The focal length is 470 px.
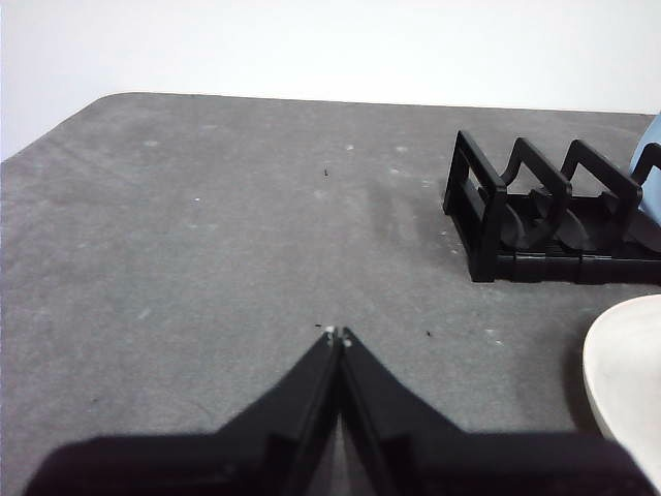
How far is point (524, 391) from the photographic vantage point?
0.893 feet

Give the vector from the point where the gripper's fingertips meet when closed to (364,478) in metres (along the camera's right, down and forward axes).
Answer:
(0.005, 0.016, -0.044)

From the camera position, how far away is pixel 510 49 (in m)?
0.71

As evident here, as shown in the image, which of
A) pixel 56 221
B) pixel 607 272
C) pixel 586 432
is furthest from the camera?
pixel 56 221

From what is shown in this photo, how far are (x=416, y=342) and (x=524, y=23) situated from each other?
0.60m

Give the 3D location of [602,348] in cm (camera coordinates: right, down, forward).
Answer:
(15.6, 5.9, 27.8)

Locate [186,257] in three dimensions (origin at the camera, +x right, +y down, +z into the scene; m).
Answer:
(-0.118, 0.007, 0.364)

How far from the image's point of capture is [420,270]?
0.37m

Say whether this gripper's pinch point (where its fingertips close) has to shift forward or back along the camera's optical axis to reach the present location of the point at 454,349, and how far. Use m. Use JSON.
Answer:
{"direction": "forward", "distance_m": 0.163}

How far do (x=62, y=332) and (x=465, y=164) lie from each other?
1.090 ft

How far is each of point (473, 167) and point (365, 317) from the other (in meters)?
0.15

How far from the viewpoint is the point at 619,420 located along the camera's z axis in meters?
0.25

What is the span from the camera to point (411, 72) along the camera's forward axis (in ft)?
2.40

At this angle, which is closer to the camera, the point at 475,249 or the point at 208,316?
the point at 208,316

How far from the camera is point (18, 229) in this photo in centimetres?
38.5

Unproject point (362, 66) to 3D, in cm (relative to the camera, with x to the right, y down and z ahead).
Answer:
(3.6, -28.0, 72.4)

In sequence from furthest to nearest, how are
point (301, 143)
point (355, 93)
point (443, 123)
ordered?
point (355, 93), point (443, 123), point (301, 143)

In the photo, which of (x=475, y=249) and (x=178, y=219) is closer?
(x=475, y=249)

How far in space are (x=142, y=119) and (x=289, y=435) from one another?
2.109 ft

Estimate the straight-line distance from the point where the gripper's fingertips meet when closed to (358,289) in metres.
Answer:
0.21

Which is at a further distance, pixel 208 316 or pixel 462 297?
pixel 462 297

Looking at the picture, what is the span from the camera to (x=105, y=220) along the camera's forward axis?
40.4cm

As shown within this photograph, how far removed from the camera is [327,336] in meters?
0.12

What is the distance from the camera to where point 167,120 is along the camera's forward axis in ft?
2.07

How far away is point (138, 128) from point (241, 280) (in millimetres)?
359

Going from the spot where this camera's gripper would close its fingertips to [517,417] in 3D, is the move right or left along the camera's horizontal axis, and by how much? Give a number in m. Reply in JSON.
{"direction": "right", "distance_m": 0.097}

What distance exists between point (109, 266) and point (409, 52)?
1.817 ft
